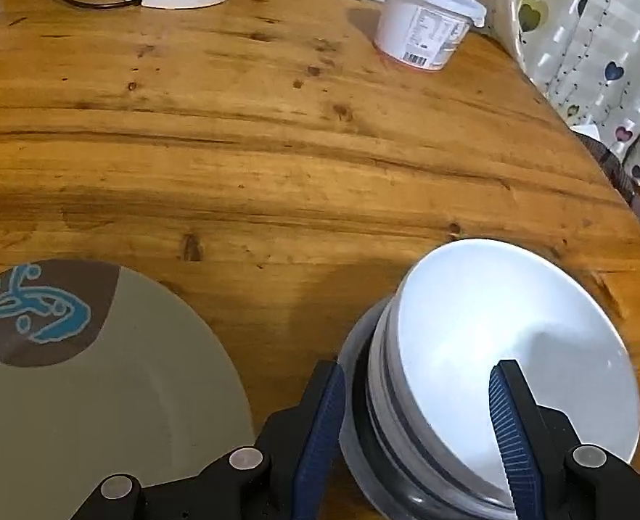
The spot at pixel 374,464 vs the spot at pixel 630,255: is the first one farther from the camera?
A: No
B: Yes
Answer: A
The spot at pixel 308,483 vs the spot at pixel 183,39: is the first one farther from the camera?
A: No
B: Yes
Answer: A
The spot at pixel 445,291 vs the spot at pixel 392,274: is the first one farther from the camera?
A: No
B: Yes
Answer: A
